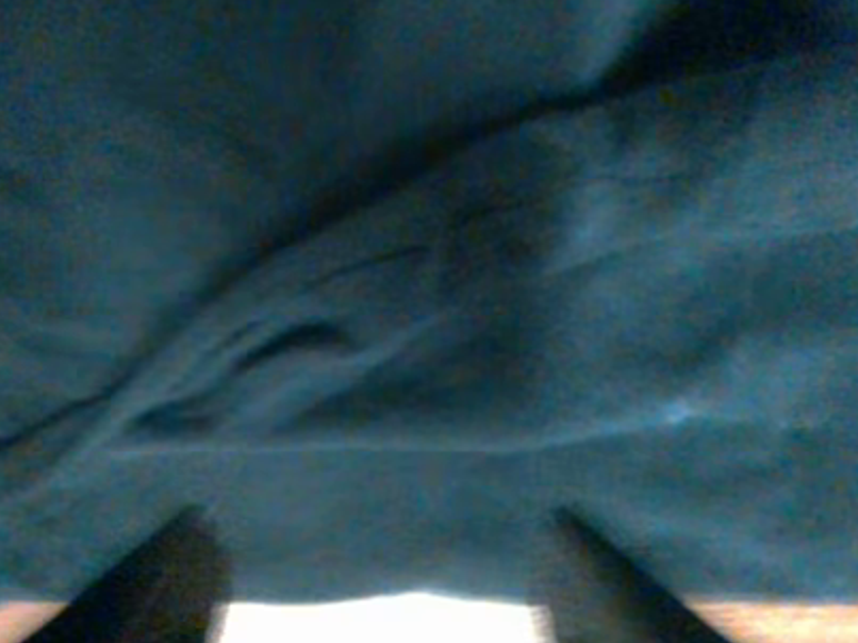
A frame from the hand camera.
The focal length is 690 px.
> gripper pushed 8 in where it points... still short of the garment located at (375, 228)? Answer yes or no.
no
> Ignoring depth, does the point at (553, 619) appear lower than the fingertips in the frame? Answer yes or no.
yes
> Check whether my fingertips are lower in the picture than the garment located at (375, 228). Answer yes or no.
yes
